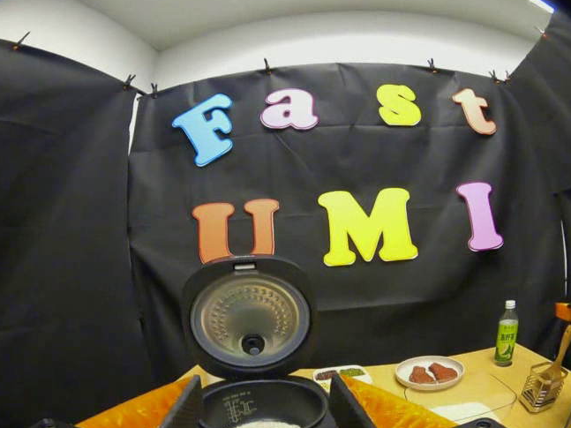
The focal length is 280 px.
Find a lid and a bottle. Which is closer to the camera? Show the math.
Lid: at (248, 315), depth ≈ 43.8 cm
Bottle: at (507, 324), depth ≈ 51.5 cm
Compare the depths: 43.8 < 51.5
Answer: lid
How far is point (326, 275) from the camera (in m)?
0.90
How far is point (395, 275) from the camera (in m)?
0.88
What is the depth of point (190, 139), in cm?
98.1
